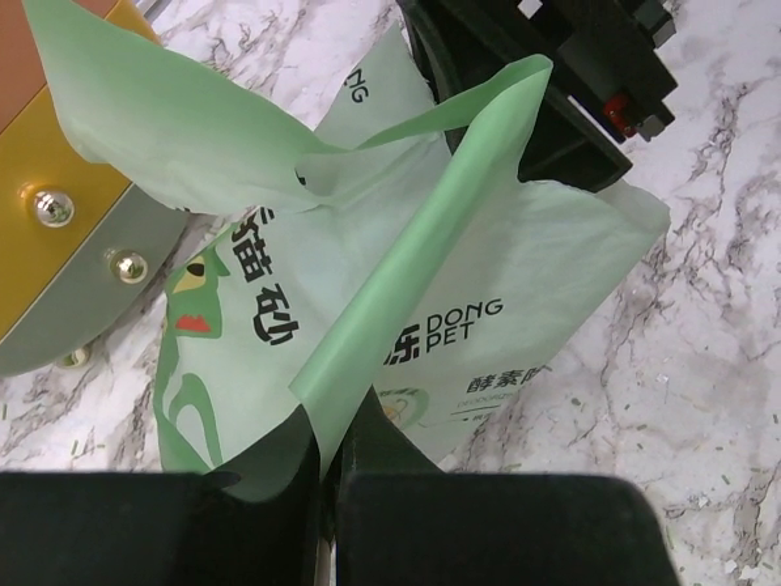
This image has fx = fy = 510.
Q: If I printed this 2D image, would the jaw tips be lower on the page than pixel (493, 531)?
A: No.
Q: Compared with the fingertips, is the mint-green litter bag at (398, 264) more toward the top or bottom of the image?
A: Top.
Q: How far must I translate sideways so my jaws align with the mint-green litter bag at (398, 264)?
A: 1.3 cm right.
